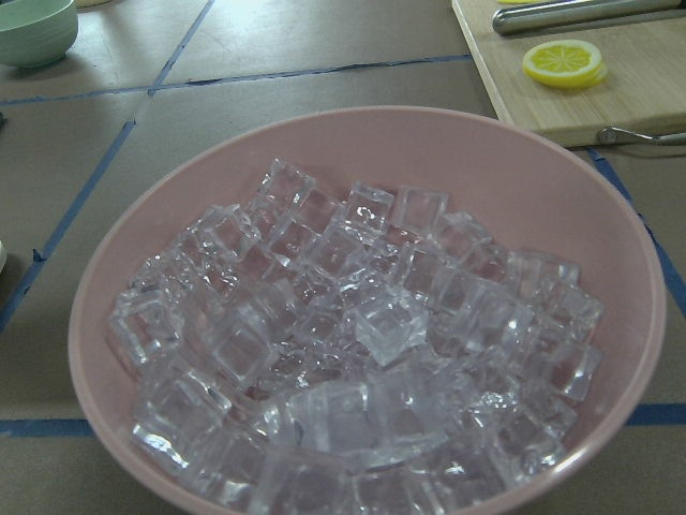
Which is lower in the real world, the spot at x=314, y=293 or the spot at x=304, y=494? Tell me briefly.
The spot at x=314, y=293 is lower.
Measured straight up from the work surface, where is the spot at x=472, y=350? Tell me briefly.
Its height is 5.3 centimetres.
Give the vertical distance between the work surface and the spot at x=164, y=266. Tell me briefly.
It's 8.1 centimetres up.
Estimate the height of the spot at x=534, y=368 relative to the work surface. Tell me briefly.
Its height is 5.5 centimetres.
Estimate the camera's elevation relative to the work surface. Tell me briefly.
The camera is at 22.0 centimetres.
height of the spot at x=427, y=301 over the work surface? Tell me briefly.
It's 5.1 centimetres up.
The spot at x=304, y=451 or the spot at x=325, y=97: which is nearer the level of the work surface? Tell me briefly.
The spot at x=325, y=97 is lower.
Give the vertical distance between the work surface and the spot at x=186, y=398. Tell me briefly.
It's 7.6 centimetres up.
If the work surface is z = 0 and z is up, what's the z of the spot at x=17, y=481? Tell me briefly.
It's 0.0 centimetres up.
